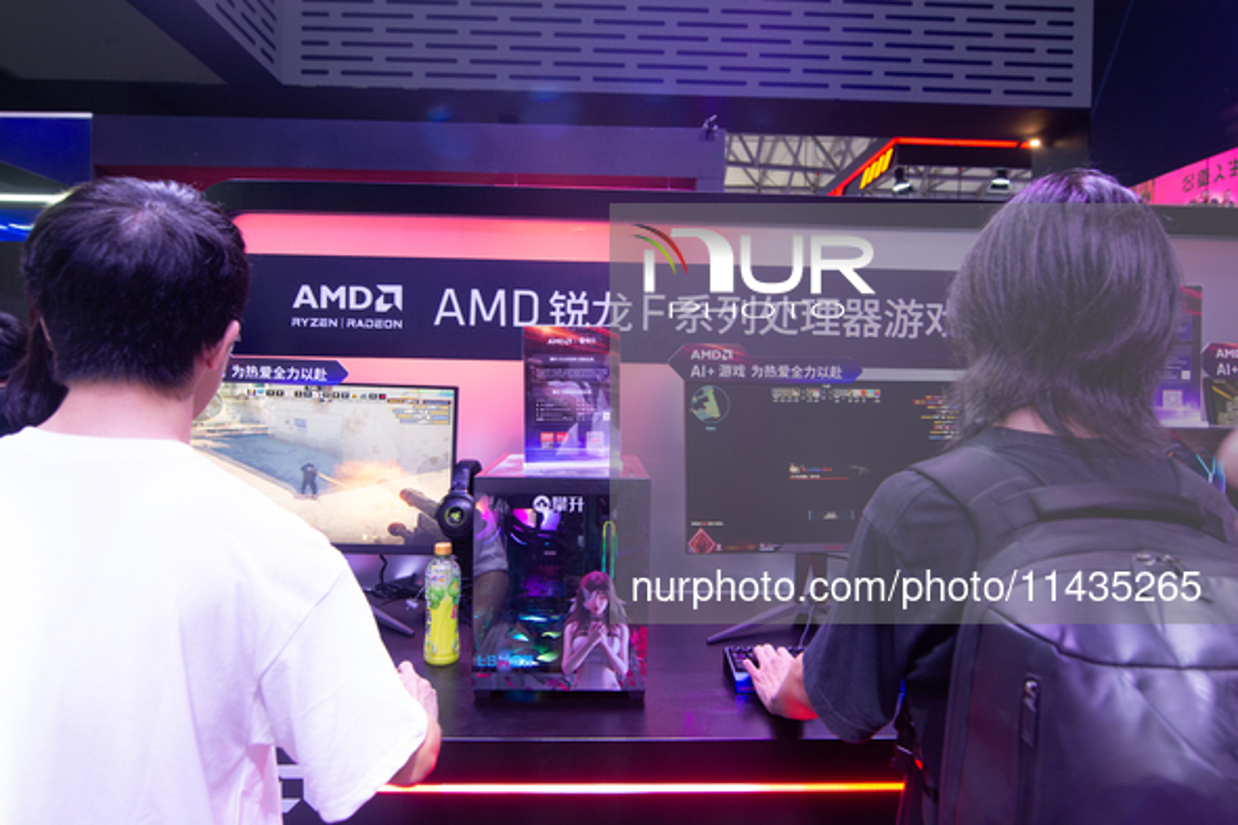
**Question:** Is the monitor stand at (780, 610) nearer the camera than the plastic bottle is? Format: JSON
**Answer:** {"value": false}

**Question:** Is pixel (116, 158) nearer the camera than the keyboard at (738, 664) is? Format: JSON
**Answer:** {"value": false}

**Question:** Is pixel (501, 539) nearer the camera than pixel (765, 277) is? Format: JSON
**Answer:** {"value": true}

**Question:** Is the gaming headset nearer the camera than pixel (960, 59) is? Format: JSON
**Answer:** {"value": true}

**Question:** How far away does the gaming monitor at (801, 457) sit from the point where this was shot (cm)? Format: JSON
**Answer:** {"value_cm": 137}

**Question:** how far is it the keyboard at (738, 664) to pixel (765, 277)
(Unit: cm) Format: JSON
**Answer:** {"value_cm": 77}

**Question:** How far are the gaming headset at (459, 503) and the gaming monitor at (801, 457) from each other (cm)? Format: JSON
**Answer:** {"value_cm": 65}

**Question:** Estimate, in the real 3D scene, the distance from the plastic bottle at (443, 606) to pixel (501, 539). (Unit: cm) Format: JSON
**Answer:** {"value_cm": 17}

